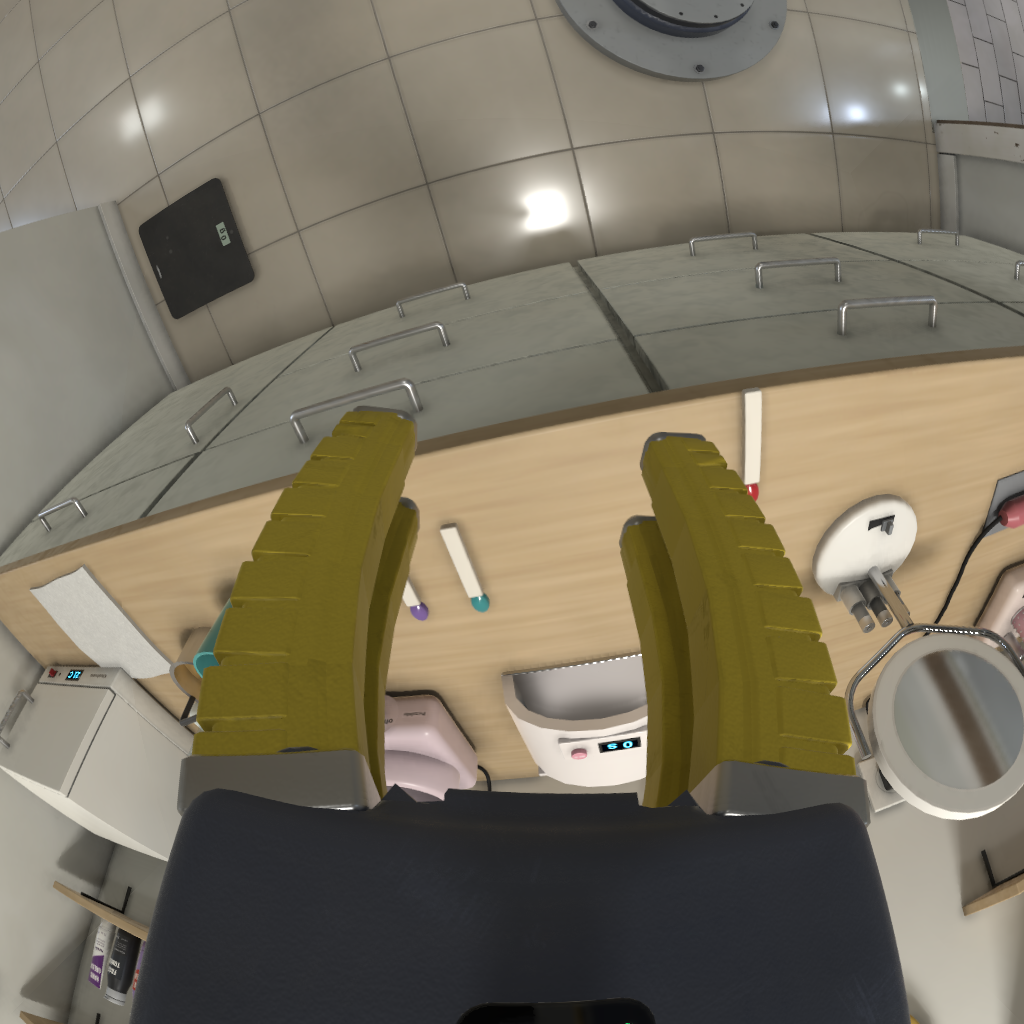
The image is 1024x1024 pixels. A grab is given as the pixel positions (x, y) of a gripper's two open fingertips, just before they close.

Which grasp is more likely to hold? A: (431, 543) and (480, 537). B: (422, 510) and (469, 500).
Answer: A

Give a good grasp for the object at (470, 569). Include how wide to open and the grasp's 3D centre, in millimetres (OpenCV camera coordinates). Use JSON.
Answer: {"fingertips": [[447, 571], [487, 565]], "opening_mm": 36, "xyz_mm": [-38, 48, 426]}

